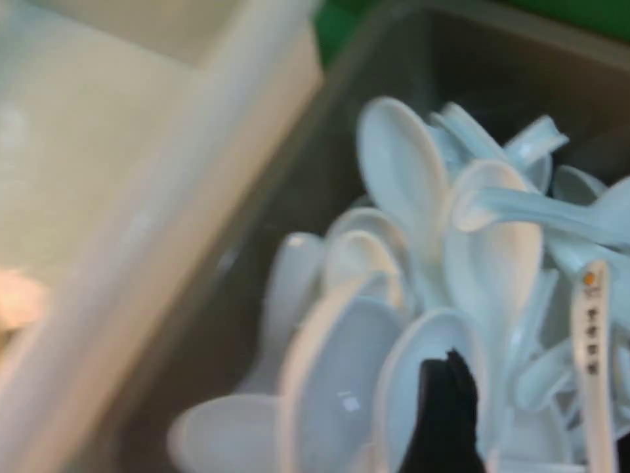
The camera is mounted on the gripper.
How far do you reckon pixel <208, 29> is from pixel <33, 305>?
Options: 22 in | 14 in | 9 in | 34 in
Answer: 9 in
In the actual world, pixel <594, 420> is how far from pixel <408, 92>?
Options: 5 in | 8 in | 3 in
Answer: 8 in
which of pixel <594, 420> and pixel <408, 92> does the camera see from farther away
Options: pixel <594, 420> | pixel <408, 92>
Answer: pixel <408, 92>
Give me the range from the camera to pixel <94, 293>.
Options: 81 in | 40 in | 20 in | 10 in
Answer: 10 in
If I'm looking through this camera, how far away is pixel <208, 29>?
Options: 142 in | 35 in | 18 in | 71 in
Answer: 18 in
